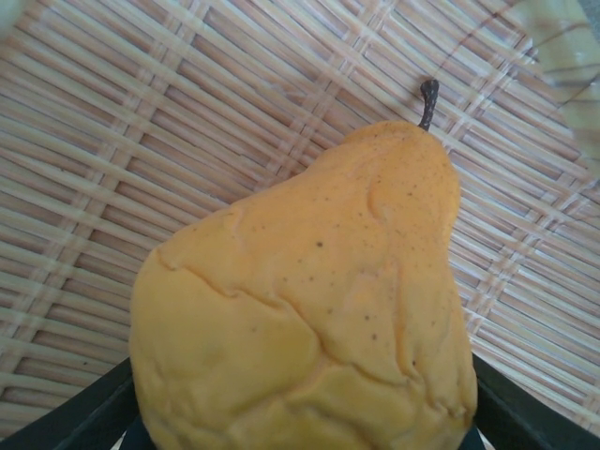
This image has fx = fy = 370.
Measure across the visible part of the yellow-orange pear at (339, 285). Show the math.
True size ≈ 6.0 cm
Opposite edges: (134, 285), (456, 285)
Apparent size = 456 - 134 = 322 px
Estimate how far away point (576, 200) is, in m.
0.108
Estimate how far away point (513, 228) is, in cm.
11.3
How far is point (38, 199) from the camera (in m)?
0.081
